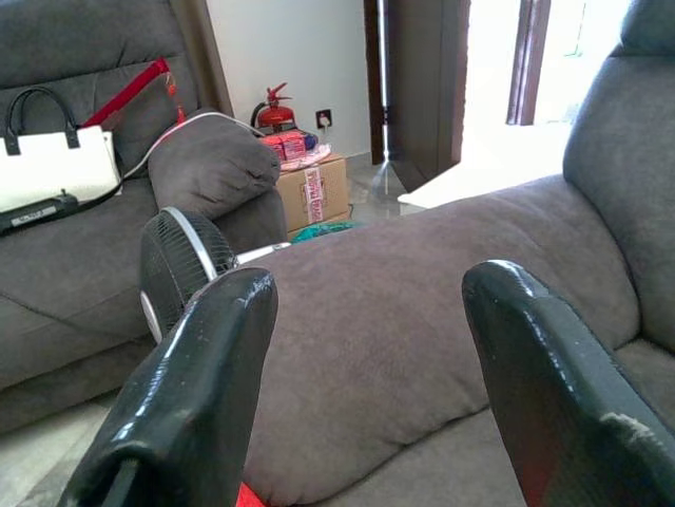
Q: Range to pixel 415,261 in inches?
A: 19.6
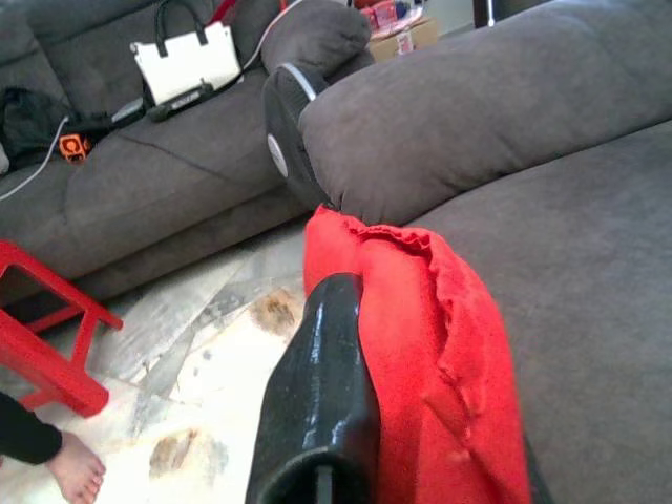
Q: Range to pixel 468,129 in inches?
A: 21.8
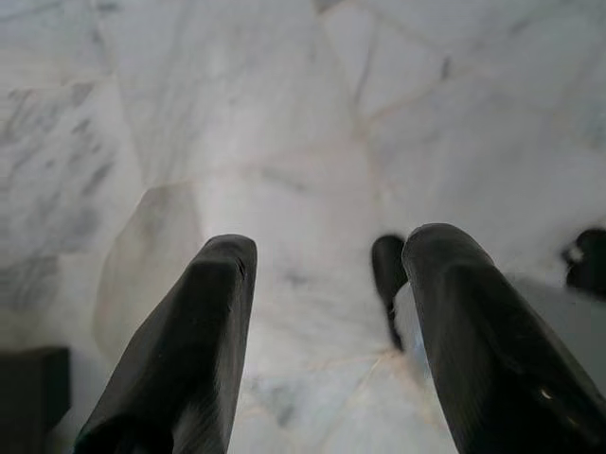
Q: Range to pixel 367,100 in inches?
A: 24.9
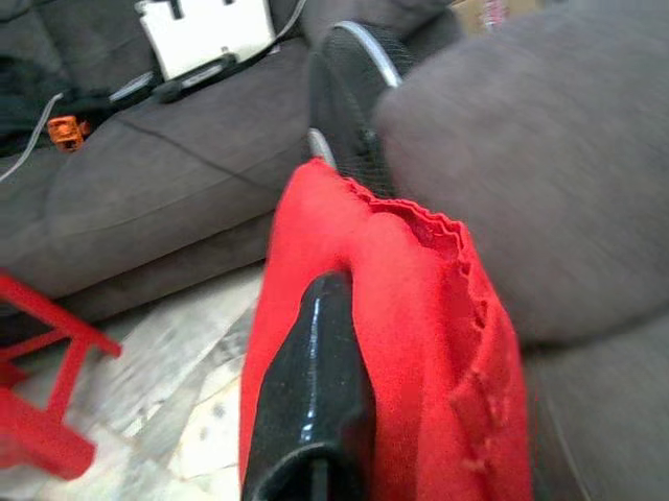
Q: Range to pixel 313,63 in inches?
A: 25.6
